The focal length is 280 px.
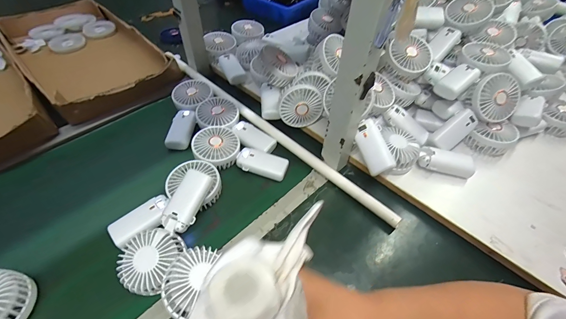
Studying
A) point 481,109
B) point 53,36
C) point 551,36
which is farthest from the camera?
point 53,36

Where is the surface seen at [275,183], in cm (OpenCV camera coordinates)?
(-1.4, 4.5, 52.2)

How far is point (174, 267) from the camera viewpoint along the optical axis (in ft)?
1.146

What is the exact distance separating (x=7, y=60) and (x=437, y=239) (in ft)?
3.415

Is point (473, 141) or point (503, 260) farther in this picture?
point (473, 141)

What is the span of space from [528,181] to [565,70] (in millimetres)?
392

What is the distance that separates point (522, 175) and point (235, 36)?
710 millimetres

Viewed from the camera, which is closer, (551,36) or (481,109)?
(481,109)

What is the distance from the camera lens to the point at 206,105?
590mm

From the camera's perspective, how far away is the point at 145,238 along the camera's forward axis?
39.5 centimetres

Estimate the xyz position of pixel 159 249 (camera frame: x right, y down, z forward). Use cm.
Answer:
(-16.9, 12.4, 38.5)

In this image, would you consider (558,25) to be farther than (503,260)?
Yes

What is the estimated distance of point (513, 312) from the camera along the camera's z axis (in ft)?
0.916

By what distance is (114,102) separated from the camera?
0.613m

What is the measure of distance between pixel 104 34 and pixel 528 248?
1116mm

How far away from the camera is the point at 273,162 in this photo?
20.53 inches

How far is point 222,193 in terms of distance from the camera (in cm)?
50.0

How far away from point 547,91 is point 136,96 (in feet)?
2.873

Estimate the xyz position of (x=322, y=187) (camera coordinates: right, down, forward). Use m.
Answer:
(0.072, 0.052, 0.507)

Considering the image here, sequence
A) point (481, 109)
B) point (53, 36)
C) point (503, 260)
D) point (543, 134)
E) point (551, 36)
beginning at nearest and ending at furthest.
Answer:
point (503, 260) → point (481, 109) → point (543, 134) → point (551, 36) → point (53, 36)

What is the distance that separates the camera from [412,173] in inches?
19.97

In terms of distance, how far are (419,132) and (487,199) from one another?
0.160 metres

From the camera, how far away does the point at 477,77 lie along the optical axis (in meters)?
0.515
